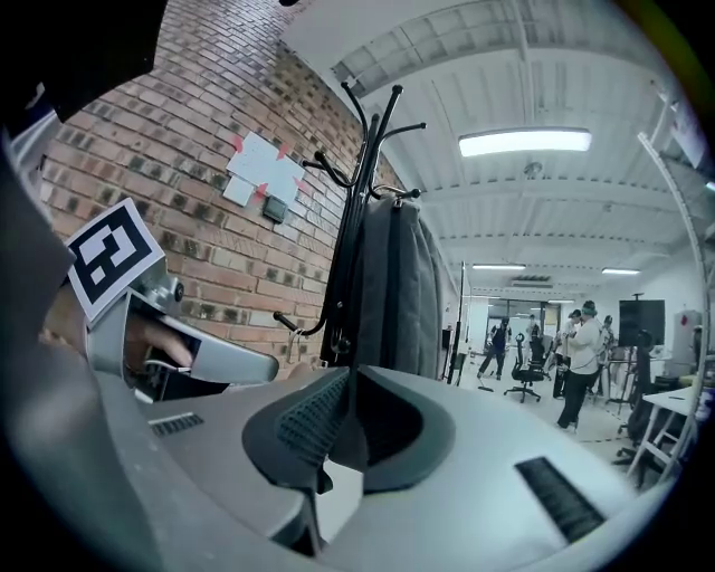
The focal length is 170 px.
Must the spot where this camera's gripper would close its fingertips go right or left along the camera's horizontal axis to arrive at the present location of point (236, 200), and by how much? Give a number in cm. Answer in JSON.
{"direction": "left", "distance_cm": 40.1}

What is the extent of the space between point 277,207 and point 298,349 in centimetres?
60.9

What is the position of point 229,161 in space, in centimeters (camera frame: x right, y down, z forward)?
(-43.7, -43.0, 42.7)

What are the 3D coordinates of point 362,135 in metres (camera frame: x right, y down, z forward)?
(0.056, -1.085, 0.991)

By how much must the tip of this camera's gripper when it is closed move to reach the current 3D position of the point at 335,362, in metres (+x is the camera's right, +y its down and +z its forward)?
(-0.025, 0.078, 0.160)

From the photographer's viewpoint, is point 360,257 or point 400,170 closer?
point 360,257

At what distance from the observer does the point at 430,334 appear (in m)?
0.184

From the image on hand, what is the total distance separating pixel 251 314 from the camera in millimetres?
549

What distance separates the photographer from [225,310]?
0.476 meters

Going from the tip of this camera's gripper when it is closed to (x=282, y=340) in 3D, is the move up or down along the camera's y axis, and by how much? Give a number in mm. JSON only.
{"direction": "down", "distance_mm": 178}

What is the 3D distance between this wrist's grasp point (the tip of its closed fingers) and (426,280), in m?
0.136

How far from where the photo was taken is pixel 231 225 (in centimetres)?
47.5

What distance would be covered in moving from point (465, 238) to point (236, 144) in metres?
3.582

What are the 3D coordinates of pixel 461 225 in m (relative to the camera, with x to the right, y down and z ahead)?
(1.867, -1.035, 2.558)

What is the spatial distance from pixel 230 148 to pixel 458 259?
13.240 feet

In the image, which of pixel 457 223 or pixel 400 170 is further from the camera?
pixel 457 223

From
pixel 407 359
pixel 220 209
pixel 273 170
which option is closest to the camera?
pixel 407 359

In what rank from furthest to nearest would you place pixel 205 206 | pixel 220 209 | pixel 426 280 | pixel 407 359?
pixel 220 209, pixel 205 206, pixel 426 280, pixel 407 359

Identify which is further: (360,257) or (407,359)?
(360,257)

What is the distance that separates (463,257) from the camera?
10.746 feet

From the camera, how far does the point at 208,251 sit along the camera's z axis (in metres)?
0.426

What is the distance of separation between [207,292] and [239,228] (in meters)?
0.237

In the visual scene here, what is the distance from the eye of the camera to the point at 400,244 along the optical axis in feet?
0.620

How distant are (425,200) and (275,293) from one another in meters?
2.323

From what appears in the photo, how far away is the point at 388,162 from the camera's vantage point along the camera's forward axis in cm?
127.7

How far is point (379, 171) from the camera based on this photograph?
1.171 m

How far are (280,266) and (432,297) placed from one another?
1.953 ft
